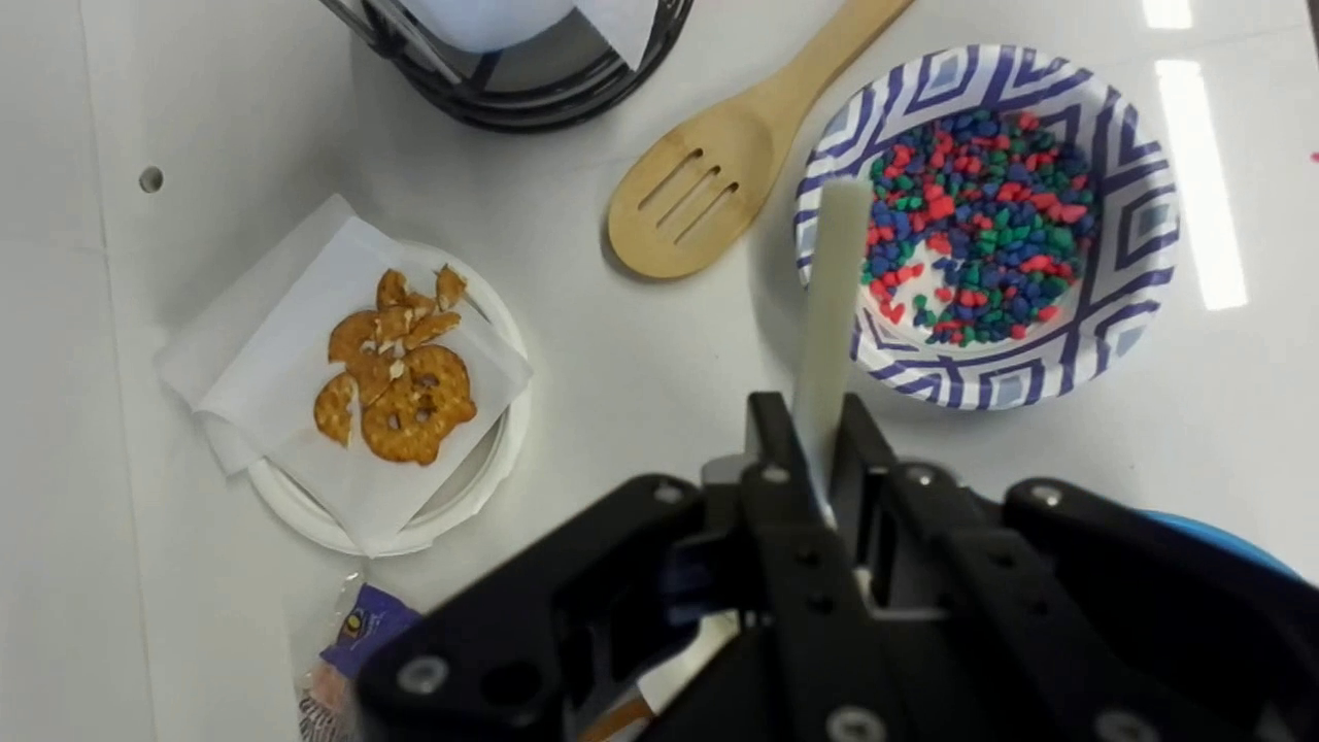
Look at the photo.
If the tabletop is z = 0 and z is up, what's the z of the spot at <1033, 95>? Its height is 29 mm.
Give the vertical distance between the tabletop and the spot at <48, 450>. Its height is 34 mm.
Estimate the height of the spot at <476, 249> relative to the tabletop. Its height is 0 mm.
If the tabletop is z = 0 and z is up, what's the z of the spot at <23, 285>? Its height is 40 mm.
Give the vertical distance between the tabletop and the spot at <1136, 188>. Its height is 31 mm.
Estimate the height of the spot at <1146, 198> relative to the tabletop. It's 33 mm up.
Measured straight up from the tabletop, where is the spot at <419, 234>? It's 0 mm up.
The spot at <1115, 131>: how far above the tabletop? It's 34 mm up.
